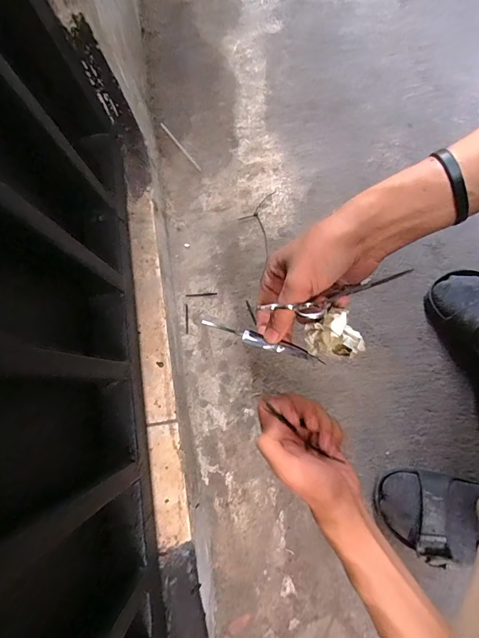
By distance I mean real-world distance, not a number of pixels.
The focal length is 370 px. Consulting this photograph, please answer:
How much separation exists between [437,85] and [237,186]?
1.228ft

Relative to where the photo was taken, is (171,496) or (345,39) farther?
(345,39)

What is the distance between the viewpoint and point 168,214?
1.932 ft

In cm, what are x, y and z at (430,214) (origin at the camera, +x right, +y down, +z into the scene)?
(15.8, -8.6, 30.7)

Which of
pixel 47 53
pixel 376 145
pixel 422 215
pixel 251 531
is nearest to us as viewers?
pixel 422 215

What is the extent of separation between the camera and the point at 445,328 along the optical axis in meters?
0.586

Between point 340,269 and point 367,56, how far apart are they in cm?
52.4

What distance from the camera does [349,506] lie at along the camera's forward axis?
34.9cm

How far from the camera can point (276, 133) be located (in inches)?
24.12

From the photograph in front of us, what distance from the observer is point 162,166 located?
60.3 centimetres

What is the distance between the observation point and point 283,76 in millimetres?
636

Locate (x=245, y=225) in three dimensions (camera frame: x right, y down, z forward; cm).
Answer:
(0.9, -14.9, 59.2)

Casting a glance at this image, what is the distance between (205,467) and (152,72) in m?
0.649

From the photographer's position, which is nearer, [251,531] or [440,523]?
[440,523]

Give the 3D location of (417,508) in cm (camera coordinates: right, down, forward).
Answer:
(22.5, 24.0, 47.0)

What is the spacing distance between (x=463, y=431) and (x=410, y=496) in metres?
0.132

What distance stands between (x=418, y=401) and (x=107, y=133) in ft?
1.791

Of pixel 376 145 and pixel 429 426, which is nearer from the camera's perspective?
pixel 429 426

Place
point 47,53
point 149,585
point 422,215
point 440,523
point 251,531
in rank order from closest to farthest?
point 422,215 → point 47,53 → point 149,585 → point 440,523 → point 251,531

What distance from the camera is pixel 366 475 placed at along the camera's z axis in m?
0.524

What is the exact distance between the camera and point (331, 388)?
54.1 centimetres

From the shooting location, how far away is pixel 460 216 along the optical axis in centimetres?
31.2

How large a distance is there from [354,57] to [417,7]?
0.570 feet
